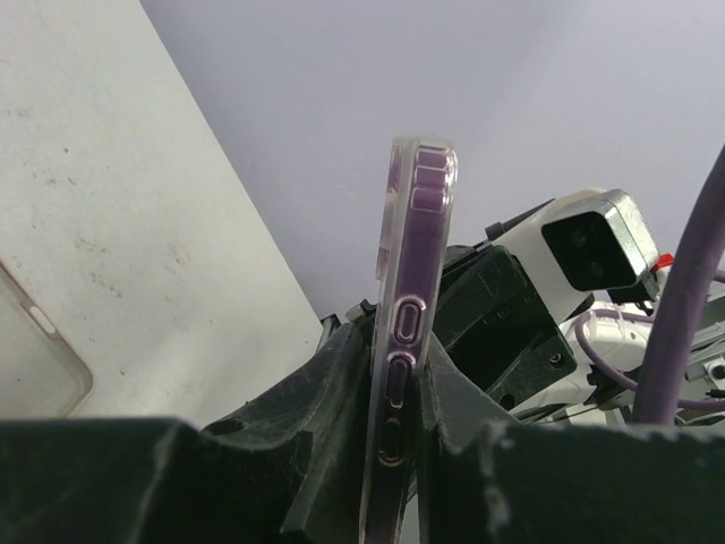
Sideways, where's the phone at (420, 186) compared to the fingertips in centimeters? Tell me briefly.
Roughly 0.8 cm to the right.
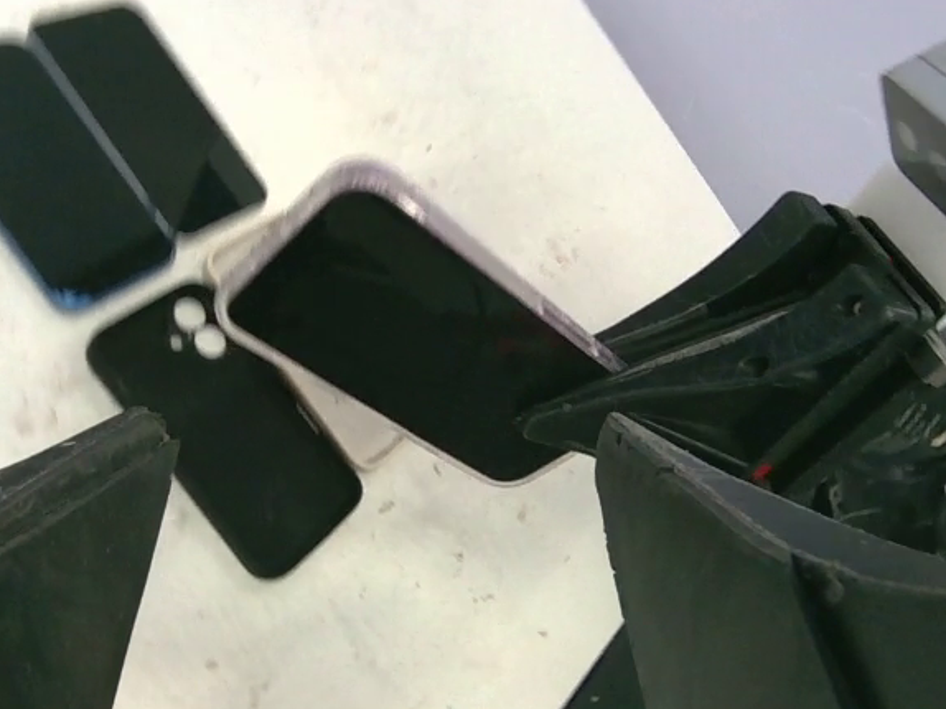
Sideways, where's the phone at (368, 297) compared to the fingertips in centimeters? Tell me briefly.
Roughly 0.6 cm to the left.
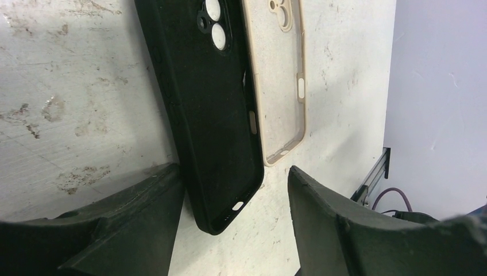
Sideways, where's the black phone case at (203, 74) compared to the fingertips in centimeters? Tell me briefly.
Roughly 1.9 cm to the left.
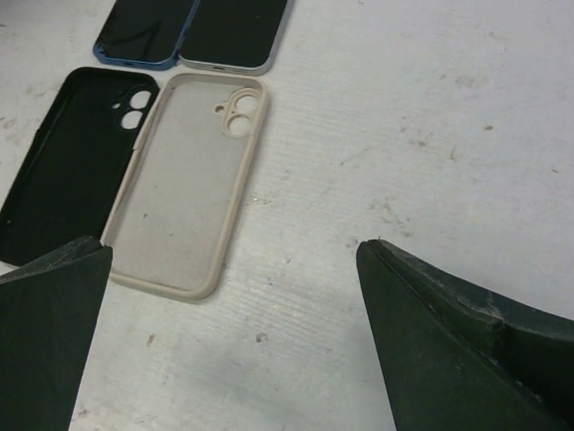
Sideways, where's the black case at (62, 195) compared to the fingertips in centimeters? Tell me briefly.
Roughly 11.5 cm to the left.
